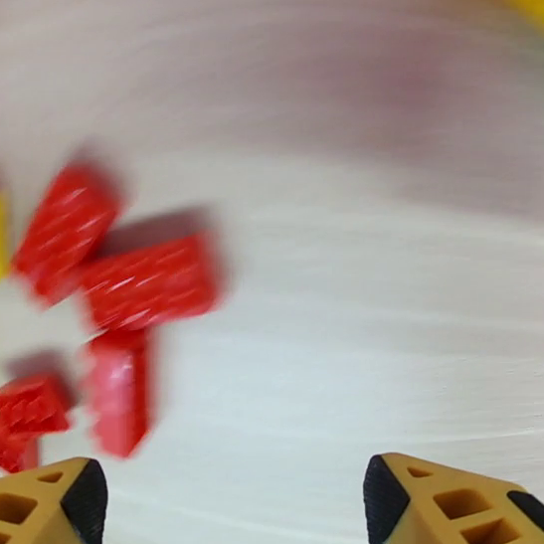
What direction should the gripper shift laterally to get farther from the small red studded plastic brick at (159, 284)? right
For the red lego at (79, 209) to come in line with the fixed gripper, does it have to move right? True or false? true
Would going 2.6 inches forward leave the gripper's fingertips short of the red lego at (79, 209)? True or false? true
